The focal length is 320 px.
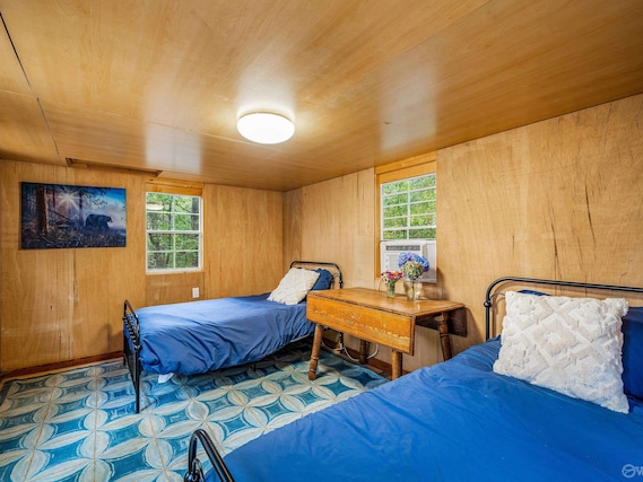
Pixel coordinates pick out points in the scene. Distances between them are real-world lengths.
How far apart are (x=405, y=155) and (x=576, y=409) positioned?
7.34 feet

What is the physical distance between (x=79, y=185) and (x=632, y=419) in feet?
15.1

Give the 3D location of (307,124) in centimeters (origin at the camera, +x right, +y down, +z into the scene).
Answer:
(-10, -81, 221)

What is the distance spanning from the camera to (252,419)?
2.35 metres

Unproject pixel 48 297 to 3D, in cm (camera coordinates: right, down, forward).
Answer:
(-287, 59, 323)

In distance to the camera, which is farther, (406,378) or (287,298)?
(287,298)

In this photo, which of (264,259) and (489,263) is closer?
(489,263)

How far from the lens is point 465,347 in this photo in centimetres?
263

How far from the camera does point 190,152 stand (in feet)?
9.46

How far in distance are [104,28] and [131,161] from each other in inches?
90.3

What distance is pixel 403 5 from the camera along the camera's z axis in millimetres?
1123

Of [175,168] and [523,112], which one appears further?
[175,168]

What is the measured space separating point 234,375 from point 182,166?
7.32 feet

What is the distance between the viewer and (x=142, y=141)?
2554 mm

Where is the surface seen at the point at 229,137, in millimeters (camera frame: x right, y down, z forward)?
(-719, -812, 2464)

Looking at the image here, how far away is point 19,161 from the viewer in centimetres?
309

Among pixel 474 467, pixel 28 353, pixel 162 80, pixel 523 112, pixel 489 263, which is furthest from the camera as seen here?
pixel 28 353

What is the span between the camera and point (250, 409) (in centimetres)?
249

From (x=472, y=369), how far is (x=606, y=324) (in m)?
0.64

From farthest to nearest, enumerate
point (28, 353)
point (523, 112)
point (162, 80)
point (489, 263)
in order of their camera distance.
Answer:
point (28, 353), point (489, 263), point (523, 112), point (162, 80)

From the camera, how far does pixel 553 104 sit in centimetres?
197

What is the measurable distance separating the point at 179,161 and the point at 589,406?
11.5ft

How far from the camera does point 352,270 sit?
374cm
